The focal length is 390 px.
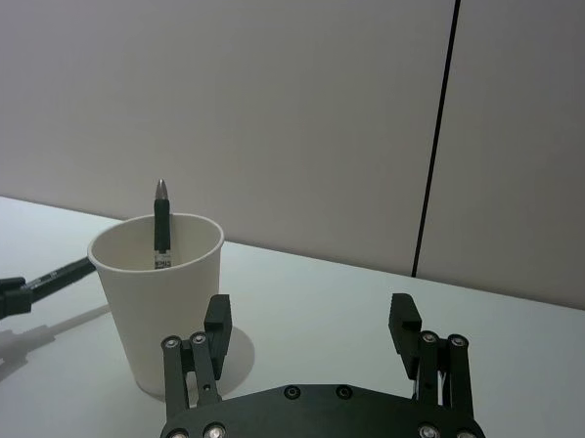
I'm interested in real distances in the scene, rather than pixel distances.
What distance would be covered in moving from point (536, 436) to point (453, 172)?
0.23m

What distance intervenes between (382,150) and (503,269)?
18.0 cm

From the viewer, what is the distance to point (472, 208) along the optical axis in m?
0.39

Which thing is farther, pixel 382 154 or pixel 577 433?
pixel 382 154

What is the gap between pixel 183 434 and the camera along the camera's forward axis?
0.10 meters

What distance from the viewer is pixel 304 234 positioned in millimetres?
475

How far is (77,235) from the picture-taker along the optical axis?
1.704ft

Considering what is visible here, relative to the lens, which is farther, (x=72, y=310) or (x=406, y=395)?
(x=72, y=310)

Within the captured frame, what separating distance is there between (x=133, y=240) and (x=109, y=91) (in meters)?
0.30

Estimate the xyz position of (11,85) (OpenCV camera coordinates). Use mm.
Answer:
(-411, -195, 552)

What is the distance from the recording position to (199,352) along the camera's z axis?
0.14 meters

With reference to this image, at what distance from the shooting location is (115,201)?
56.7 centimetres

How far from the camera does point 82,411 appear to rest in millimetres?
261

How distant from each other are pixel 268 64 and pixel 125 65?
0.19 metres

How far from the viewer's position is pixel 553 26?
0.32 metres

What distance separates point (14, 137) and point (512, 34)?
676 mm

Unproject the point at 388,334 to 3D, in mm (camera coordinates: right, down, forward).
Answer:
(87, 105, 347)

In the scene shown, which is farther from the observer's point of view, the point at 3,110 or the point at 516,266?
the point at 3,110

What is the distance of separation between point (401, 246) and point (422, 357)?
306mm

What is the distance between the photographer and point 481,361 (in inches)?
12.51

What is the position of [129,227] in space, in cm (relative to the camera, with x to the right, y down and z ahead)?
(-12.1, 0.6, 28.1)

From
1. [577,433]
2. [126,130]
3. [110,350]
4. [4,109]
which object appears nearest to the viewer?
[577,433]

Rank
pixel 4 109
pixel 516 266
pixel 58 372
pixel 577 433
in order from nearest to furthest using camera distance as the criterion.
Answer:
pixel 577 433
pixel 58 372
pixel 516 266
pixel 4 109
